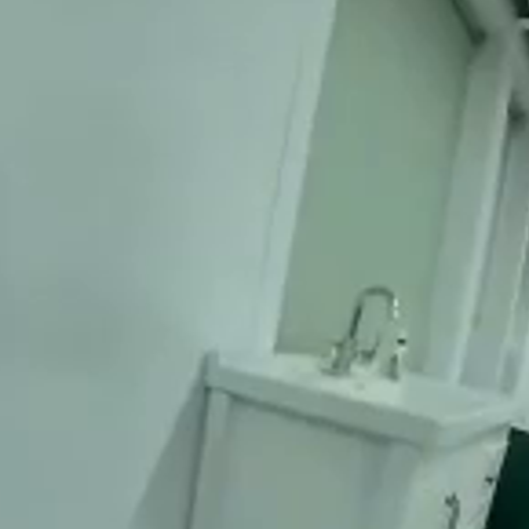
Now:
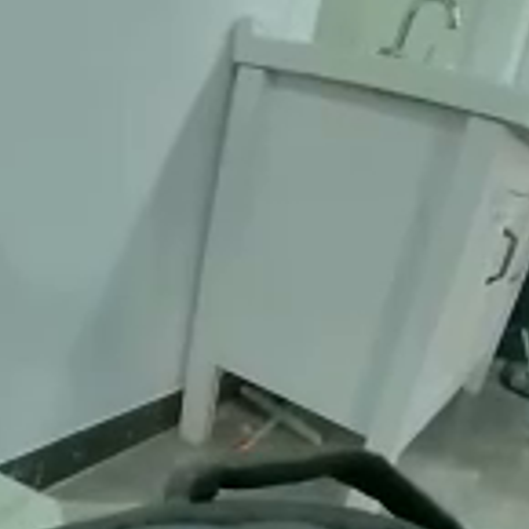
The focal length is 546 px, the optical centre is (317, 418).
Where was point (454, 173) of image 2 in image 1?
[384, 481]
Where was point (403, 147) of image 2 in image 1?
[342, 461]
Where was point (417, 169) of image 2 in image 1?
[356, 476]
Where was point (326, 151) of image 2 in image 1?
[283, 462]
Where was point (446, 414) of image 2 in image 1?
out of view
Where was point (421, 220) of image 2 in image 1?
[362, 519]
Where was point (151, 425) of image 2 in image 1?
out of view
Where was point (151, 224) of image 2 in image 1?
[143, 523]
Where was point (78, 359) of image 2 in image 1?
out of view
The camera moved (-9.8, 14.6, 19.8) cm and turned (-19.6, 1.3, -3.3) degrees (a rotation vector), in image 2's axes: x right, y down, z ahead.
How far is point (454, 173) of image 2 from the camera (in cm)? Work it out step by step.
Match in image 1: (384, 481)
Lens distortion: too large to triangulate
Depth ≈ 73.8 cm
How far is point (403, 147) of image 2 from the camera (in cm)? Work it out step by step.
Match in image 1: (342, 461)
Lens distortion: too large to triangulate
Depth ≈ 76.1 cm
